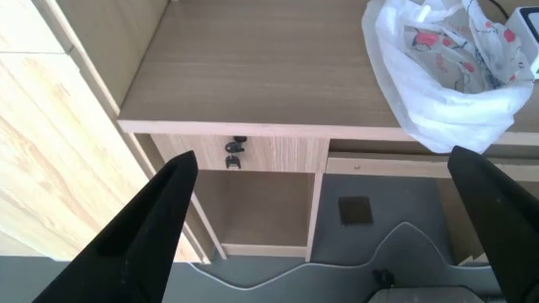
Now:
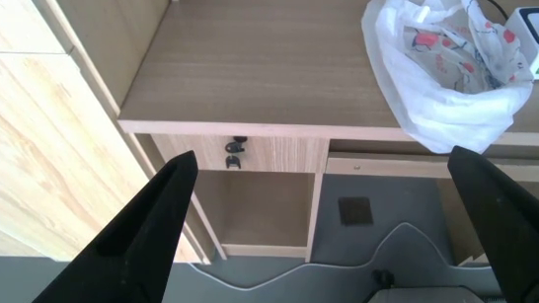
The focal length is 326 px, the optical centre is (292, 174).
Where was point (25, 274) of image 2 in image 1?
[24, 274]
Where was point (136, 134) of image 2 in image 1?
[136, 134]
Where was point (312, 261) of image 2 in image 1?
[312, 260]
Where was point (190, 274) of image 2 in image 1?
[190, 274]
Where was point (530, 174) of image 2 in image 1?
[531, 174]
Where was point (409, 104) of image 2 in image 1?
[409, 103]
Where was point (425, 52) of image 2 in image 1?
[426, 52]
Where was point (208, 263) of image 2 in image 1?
[208, 262]
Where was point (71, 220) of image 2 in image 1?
[71, 220]
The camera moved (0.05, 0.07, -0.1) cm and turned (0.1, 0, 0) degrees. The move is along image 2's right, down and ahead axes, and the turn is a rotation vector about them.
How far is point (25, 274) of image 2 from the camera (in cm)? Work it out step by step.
Match in image 1: (24, 274)
Lens distortion: small
With the camera's turn undone = (24, 274) rotated by (-0.1, 0, 0) degrees = (24, 275)
Parallax in x = 24 − 25 = -1 px, too small to triangulate
Estimated depth ≈ 103.2 cm
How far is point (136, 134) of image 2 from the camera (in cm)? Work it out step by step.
Match in image 1: (136, 134)
Lens distortion: small
With the camera's turn undone = (136, 134) rotated by (-0.1, 0, 0) degrees = (136, 135)
Parallax in y = 135 − 134 = 1 px, too small to triangulate
Estimated depth ≈ 51.0 cm
